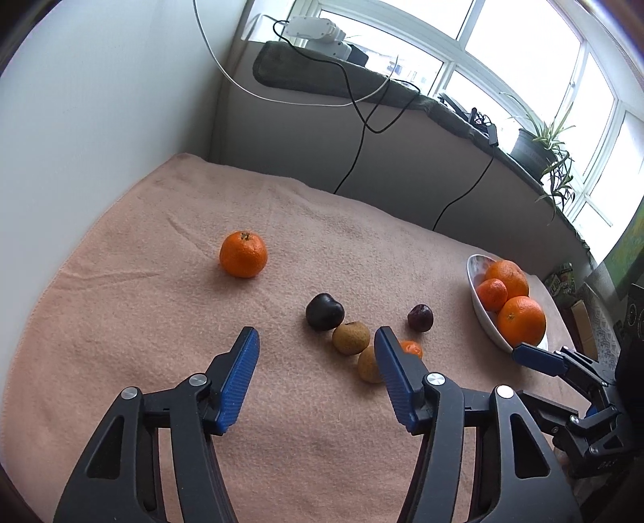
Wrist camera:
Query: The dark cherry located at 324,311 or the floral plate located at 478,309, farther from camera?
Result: Looks like the floral plate.
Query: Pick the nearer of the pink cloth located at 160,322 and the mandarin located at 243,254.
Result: The pink cloth.
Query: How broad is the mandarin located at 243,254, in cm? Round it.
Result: Just about 4cm.
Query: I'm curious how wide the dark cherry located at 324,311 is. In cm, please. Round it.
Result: I'd put it at 3cm.
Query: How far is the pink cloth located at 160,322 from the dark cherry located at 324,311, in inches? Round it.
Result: 4in or so.
